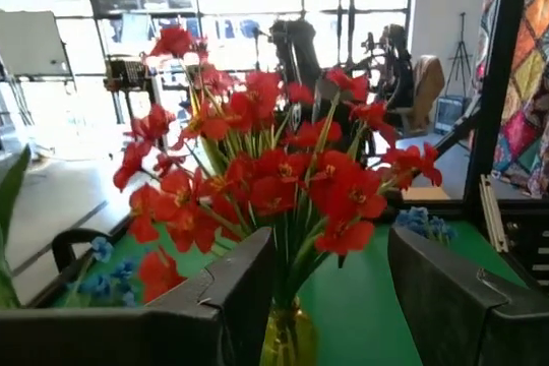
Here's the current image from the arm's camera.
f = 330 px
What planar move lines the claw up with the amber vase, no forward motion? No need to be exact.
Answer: Move 21 millimeters left and 186 millimeters down.
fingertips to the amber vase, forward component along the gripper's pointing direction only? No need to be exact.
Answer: Approx. 133 millimeters.
